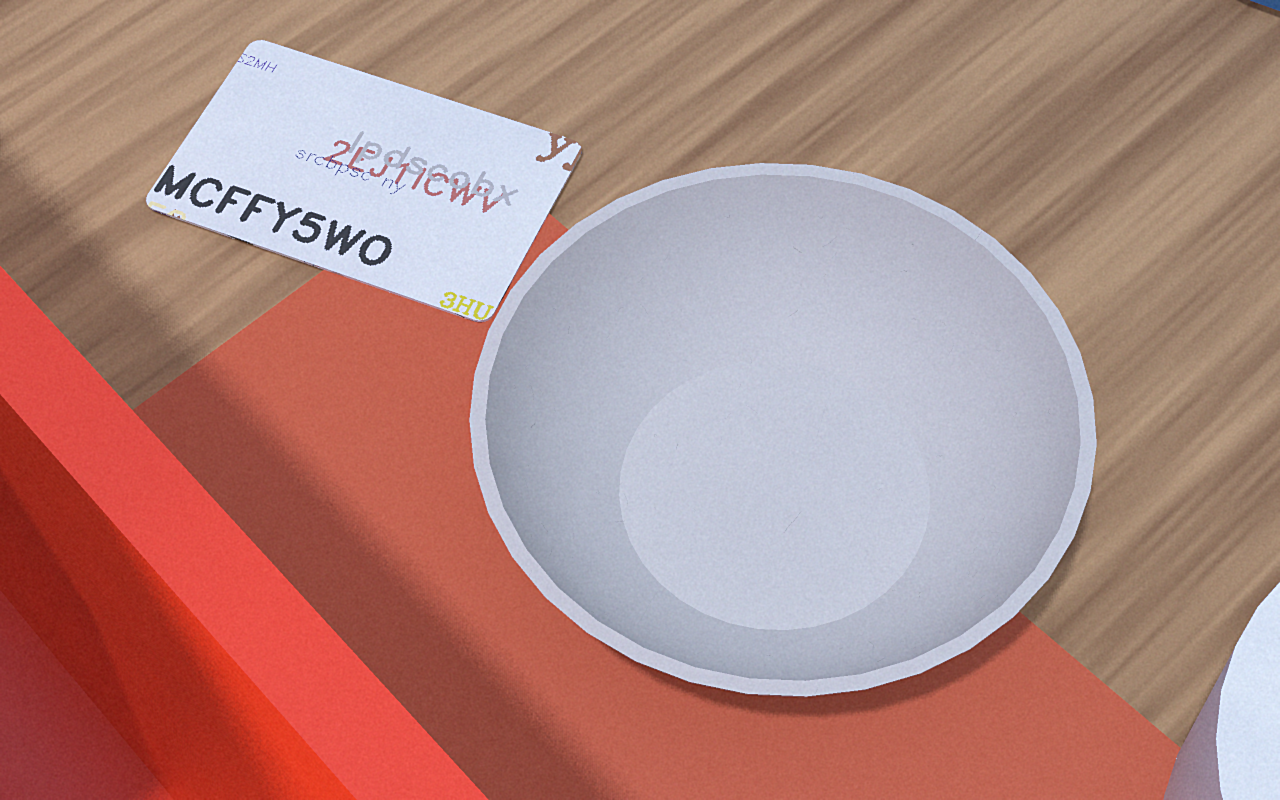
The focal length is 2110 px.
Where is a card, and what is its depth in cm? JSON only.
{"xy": [367, 179], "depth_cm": 48.0}
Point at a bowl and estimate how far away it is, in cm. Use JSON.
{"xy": [783, 429], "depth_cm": 44.0}
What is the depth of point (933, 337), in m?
0.439
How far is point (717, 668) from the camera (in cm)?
39.3
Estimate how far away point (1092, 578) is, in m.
0.428
